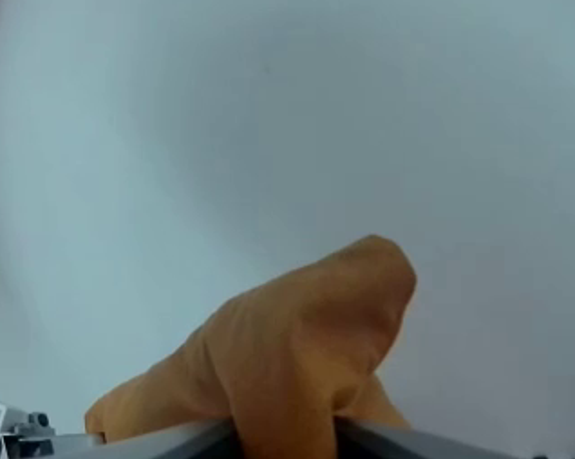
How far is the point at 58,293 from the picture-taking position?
726 mm

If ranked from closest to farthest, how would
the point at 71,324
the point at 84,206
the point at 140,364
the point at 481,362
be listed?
the point at 481,362
the point at 84,206
the point at 140,364
the point at 71,324

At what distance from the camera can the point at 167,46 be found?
1.047 feet

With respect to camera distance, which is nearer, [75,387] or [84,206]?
[84,206]

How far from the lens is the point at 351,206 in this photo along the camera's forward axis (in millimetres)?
270

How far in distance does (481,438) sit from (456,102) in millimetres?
392

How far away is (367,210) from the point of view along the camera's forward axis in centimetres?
26.3

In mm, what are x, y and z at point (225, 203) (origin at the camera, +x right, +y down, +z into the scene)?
(-76, -33, 336)

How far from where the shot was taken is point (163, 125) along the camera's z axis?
35.1 centimetres

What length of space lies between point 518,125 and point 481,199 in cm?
7.0

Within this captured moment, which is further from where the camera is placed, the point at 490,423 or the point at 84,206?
the point at 84,206

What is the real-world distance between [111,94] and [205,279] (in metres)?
0.33

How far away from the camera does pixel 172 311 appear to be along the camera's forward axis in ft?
1.46

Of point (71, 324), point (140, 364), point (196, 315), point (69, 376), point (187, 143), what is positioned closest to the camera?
point (187, 143)

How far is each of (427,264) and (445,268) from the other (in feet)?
0.06

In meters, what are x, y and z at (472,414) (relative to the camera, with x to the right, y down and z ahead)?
(0.232, 0.218, 0.246)

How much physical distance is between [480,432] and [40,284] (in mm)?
1309

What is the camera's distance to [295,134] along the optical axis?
278 mm

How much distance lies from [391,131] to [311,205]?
0.10 metres

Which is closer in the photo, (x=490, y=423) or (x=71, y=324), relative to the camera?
(x=490, y=423)

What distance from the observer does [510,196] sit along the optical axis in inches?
7.90

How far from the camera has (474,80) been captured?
195 millimetres

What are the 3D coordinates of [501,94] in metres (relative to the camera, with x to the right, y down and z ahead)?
(0.173, -0.119, 0.187)
